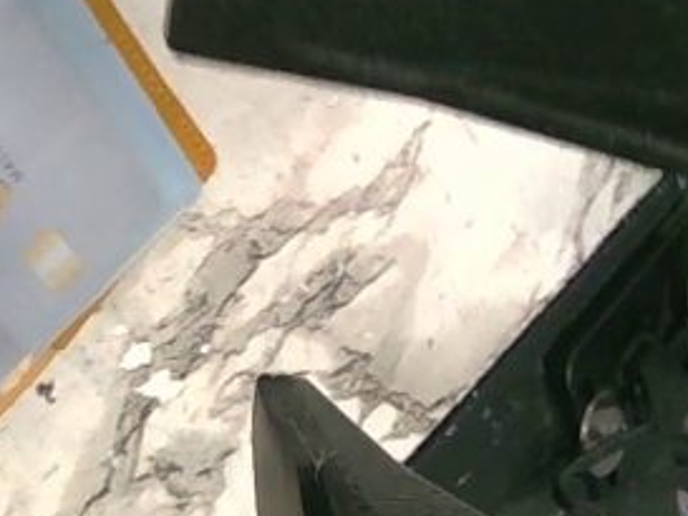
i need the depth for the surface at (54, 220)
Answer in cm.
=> 21.3 cm
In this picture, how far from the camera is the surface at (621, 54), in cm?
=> 11.9 cm
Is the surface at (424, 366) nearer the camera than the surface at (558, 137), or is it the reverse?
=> the surface at (558, 137)
